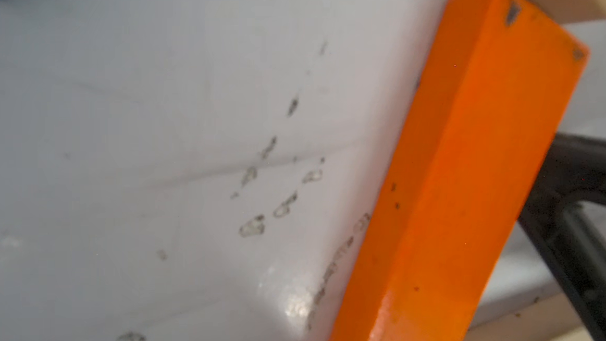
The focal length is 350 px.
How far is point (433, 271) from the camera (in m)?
0.076
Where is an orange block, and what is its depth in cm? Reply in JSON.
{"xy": [504, 124], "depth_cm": 7.0}
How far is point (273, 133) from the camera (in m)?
0.067
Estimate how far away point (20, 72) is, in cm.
5.2
